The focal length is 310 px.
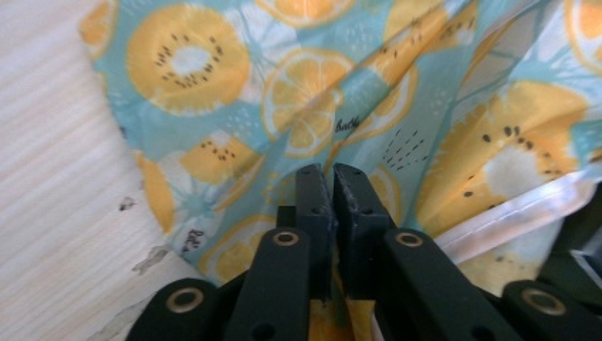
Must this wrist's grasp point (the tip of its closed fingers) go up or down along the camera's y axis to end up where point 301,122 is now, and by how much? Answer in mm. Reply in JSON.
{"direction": "up", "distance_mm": 27}

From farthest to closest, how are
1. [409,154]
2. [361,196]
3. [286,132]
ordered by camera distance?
[286,132] > [409,154] > [361,196]

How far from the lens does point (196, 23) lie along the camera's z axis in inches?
5.06

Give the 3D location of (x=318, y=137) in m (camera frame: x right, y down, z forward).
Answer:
(0.006, -0.012, 0.110)

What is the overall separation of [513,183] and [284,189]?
74 mm

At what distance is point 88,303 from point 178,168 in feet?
0.194

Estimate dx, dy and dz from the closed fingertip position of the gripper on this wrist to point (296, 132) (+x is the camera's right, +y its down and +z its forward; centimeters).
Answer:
(-1.2, -2.3, 0.9)

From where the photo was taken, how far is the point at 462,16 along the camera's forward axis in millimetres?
133

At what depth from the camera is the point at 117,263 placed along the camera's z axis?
0.116m

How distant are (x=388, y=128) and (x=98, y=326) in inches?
5.00

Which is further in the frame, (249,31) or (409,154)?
(249,31)

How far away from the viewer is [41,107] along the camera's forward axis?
5.18 inches

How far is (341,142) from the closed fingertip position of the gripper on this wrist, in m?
0.019

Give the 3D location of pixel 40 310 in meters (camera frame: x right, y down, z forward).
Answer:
(-0.095, 0.051, 0.112)

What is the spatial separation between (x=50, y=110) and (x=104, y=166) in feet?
0.121

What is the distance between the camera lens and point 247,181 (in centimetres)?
12.2

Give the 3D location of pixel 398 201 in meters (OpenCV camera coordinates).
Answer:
(0.033, 0.010, 0.105)

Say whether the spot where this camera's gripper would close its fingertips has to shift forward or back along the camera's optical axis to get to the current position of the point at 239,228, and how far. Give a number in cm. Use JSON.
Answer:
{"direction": "back", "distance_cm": 1.9}

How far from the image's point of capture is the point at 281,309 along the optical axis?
51 mm

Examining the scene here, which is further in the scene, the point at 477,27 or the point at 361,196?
the point at 477,27

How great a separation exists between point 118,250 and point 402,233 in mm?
106

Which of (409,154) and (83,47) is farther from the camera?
(83,47)

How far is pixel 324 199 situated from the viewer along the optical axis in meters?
0.084

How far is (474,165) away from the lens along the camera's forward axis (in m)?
0.099

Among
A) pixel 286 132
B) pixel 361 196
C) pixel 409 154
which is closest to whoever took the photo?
pixel 361 196

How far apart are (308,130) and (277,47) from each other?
0.146 ft

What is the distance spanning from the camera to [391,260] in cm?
6.5
